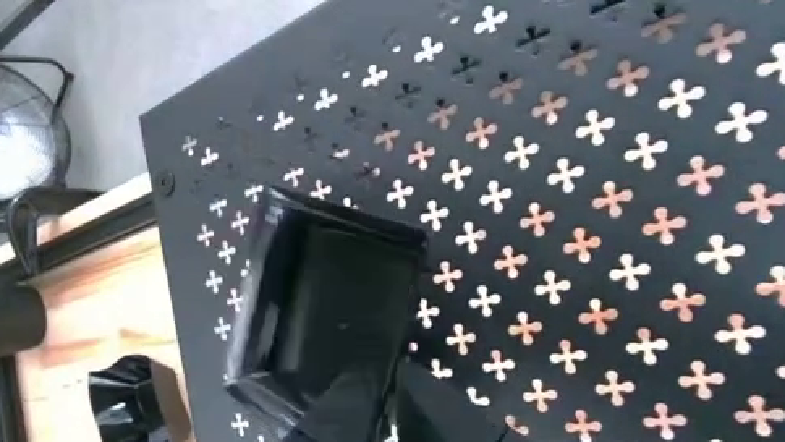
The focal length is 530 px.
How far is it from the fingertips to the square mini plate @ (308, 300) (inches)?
1.3 inches.

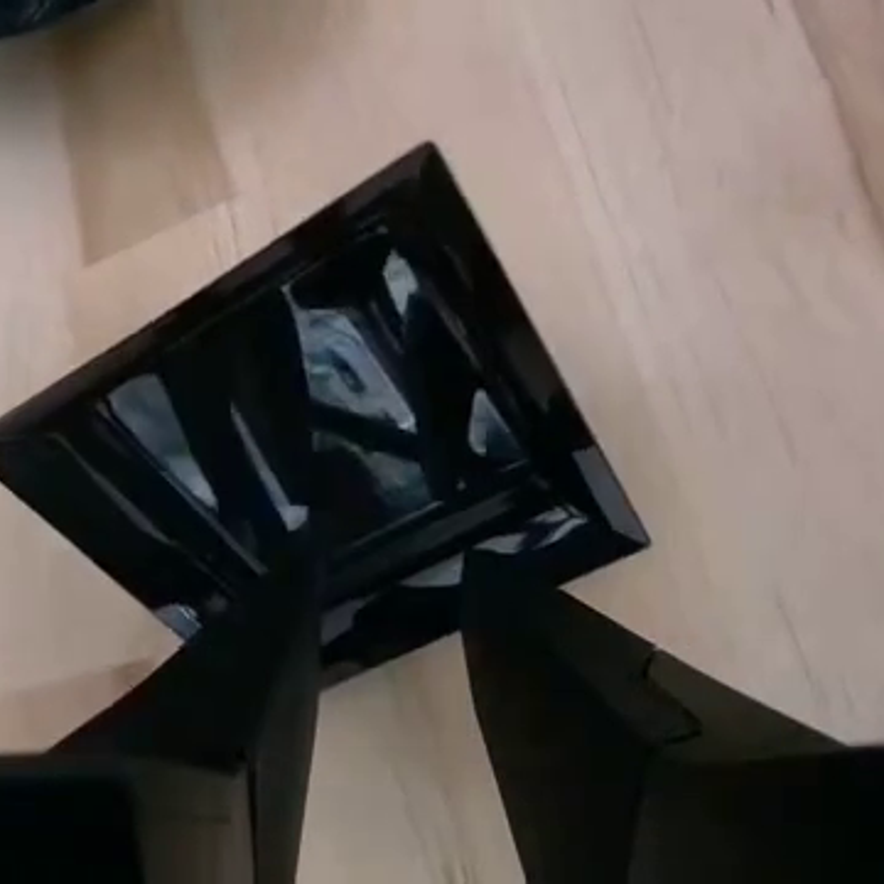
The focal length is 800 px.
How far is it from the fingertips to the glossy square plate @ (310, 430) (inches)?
1.0 inches.

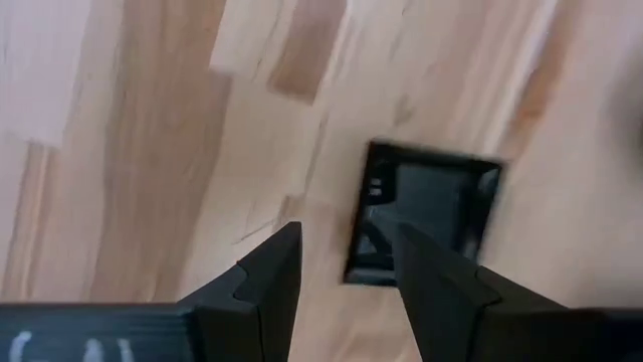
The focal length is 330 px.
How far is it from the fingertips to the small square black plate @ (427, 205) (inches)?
2.2 inches.

